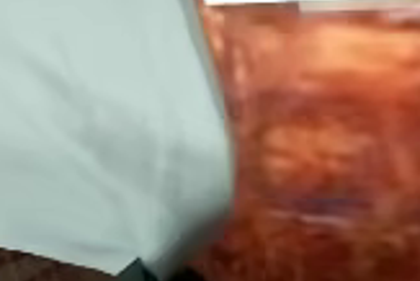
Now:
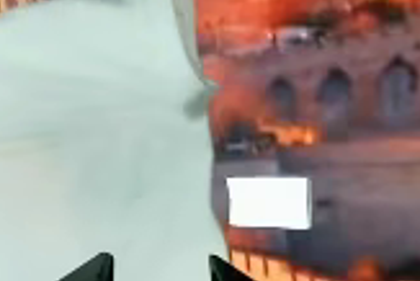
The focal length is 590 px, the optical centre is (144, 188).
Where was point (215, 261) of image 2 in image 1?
on the gripper
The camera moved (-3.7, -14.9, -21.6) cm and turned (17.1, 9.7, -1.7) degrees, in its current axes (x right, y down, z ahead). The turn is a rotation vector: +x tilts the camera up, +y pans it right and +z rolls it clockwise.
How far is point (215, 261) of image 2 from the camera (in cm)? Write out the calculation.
In image 1: it moves with the camera, so can't triangulate
Depth by eye ≈ 16.0 cm
